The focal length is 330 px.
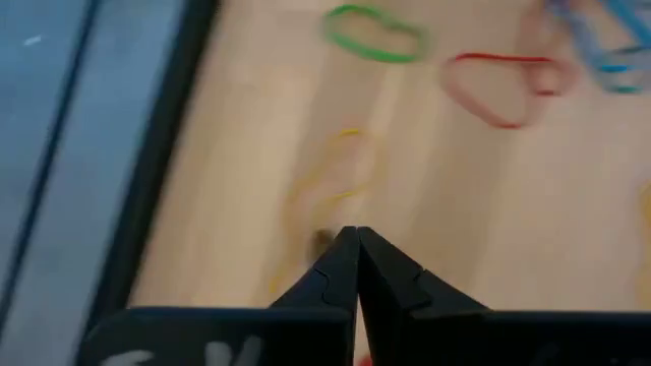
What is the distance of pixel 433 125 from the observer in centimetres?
22.0

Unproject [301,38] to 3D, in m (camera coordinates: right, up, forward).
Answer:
(-0.021, 0.113, 0.251)

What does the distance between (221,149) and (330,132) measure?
90 mm

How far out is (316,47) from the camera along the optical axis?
0.810ft

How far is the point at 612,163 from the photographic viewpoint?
191 mm

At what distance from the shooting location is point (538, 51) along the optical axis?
0.207 meters

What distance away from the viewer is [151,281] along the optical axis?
26.8cm

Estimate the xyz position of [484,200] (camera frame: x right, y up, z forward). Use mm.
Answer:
(99, -9, 208)

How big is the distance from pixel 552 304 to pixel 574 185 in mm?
72

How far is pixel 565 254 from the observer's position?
19.4cm

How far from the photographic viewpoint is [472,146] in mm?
213

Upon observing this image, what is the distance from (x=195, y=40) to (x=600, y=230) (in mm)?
317

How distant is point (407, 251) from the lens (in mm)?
218

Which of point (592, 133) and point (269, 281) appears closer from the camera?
point (592, 133)

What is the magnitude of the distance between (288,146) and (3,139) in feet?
1.557

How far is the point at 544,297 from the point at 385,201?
111 mm

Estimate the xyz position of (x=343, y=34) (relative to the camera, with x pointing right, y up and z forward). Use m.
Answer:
(0.011, 0.113, 0.242)

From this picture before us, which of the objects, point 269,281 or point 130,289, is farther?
point 130,289

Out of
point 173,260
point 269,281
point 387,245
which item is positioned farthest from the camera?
point 173,260

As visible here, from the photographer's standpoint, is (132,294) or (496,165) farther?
(132,294)

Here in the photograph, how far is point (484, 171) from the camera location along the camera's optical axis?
0.688 feet

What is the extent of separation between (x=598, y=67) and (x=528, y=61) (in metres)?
0.038

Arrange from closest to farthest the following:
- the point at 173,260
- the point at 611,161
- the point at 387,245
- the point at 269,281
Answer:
the point at 387,245, the point at 611,161, the point at 269,281, the point at 173,260
